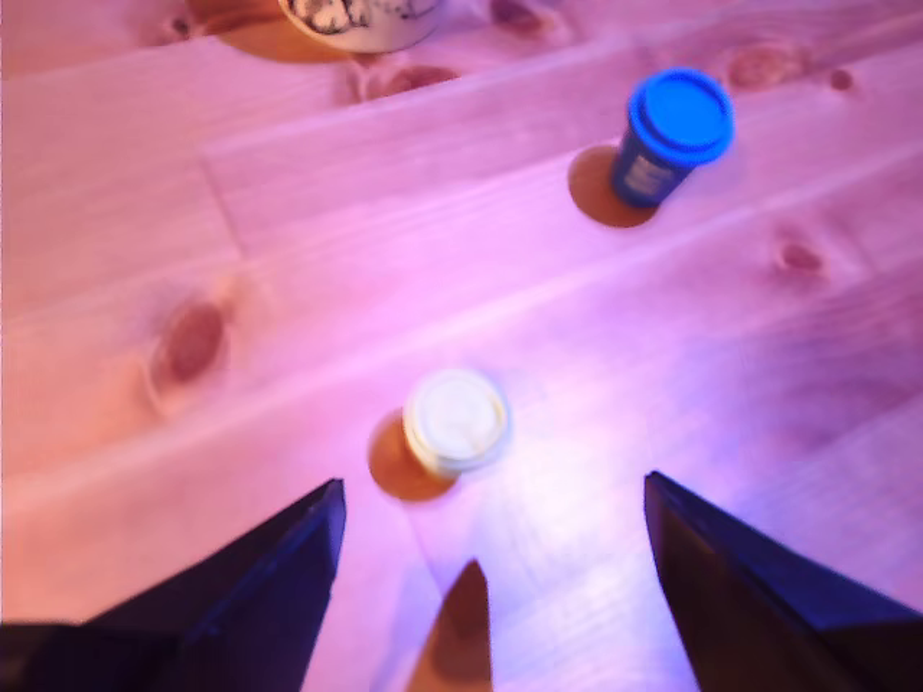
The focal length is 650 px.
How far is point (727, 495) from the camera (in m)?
0.216
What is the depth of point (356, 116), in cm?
24.8
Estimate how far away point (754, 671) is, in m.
0.086
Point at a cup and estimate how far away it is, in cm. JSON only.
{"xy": [681, 111], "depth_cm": 21.9}
